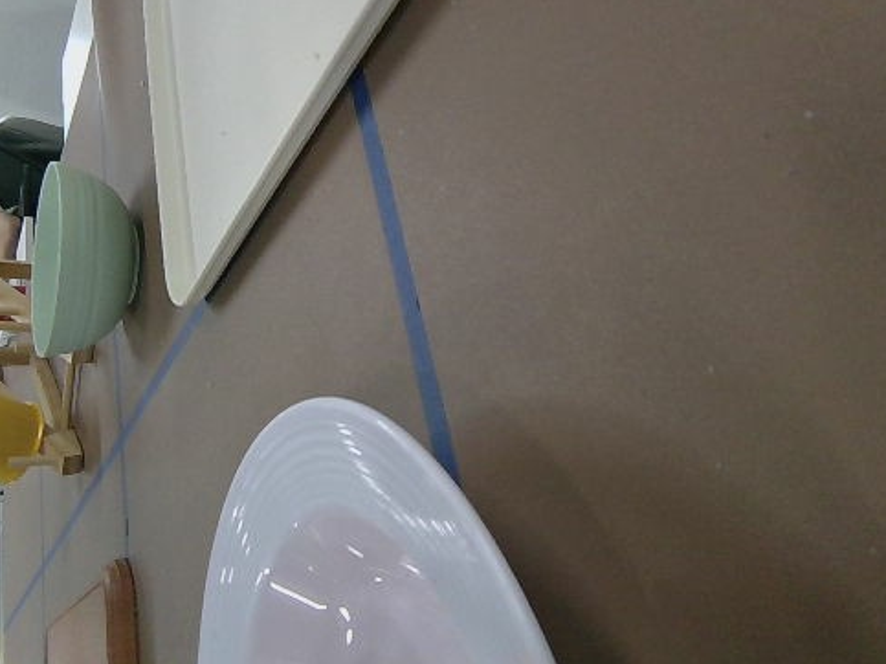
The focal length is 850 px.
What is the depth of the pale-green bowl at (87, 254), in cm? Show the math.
Physical size: about 11.5 cm
Opposite edges: (85, 173), (85, 347)
Apparent size = 347 - 173 = 174 px
Depth = focal length * physical size / apparent size = 850 * 11.5 / 174 = 56.2 cm
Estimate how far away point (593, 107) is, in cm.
19.3
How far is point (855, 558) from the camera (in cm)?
13.4
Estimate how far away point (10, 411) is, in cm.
73.8
